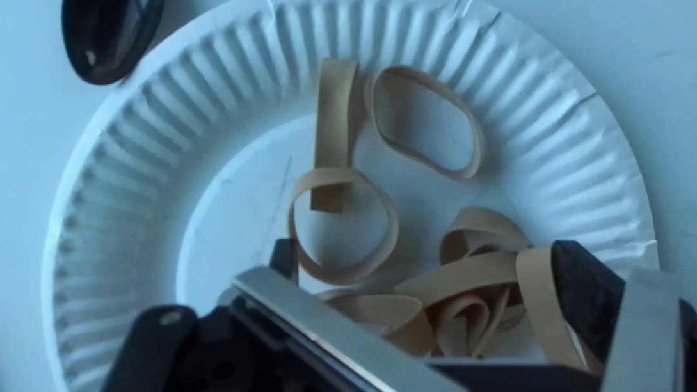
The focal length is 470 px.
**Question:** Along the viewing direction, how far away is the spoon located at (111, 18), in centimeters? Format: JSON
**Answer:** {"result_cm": 16.3}

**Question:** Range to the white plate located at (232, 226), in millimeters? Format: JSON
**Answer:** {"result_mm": 182}

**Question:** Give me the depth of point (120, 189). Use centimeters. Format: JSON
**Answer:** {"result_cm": 17.1}

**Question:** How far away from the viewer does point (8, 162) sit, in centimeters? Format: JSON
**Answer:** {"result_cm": 17.6}

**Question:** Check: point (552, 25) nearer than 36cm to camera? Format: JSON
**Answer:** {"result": true}

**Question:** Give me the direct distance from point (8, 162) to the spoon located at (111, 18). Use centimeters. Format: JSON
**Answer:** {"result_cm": 6.9}

